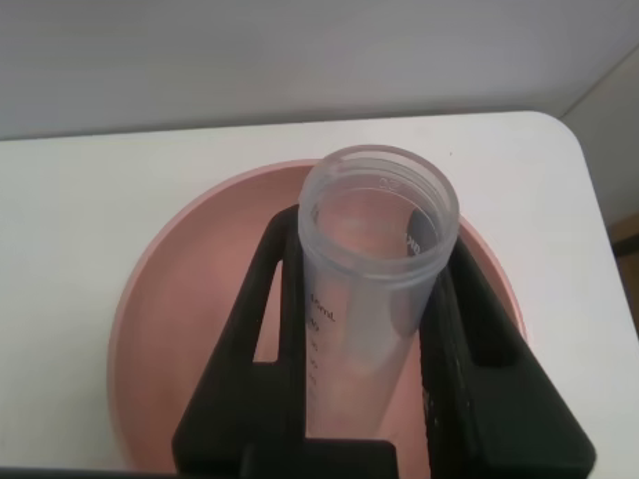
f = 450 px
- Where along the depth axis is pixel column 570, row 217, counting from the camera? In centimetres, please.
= 26.0
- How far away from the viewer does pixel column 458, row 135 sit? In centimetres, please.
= 27.0
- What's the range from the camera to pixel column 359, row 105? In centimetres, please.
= 25.9
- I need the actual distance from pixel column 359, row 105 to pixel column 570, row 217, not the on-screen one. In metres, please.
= 0.139
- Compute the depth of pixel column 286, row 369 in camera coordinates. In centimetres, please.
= 7.6
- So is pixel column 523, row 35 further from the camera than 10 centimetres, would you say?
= Yes.
